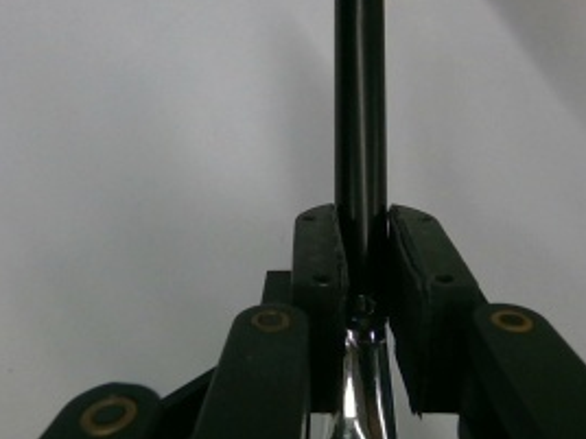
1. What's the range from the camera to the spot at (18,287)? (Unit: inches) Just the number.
5.6
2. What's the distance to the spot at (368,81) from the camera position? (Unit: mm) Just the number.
87
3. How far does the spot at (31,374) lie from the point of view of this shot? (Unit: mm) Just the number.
138
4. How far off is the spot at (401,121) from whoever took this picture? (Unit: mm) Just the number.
147
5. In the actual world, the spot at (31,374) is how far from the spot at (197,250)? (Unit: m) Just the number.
0.058
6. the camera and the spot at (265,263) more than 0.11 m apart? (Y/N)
Y
